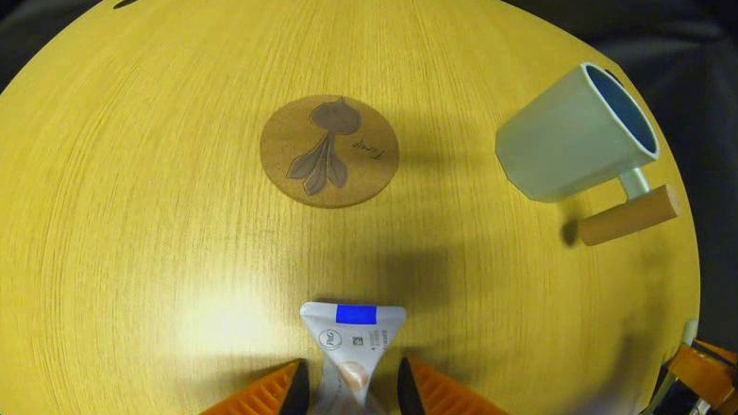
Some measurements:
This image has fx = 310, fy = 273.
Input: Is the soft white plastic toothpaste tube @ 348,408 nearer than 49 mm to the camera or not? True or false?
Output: False
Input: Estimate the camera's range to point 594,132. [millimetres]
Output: 128 mm.
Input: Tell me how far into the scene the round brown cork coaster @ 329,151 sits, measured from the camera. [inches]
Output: Maybe 7.1 in.
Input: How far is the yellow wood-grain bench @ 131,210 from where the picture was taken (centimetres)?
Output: Depth: 13.8 cm.
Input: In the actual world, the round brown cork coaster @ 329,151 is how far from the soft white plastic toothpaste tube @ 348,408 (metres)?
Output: 0.160 m
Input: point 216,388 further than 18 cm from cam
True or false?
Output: False
